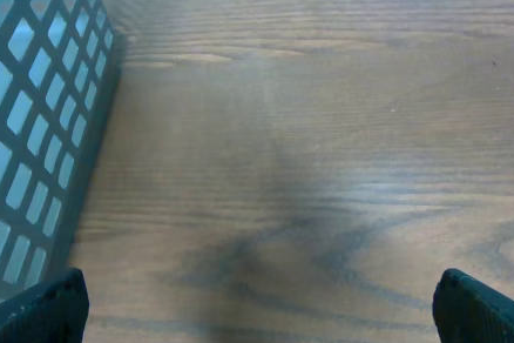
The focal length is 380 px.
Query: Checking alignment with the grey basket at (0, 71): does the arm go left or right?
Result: Left.
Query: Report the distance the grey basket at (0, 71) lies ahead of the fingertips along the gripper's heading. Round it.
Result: 5 in.
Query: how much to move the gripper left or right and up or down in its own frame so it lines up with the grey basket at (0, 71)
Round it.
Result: Left 6 in, up 1 in.
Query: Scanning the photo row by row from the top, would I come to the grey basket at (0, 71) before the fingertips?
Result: Yes.
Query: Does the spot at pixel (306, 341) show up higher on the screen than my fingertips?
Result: No.
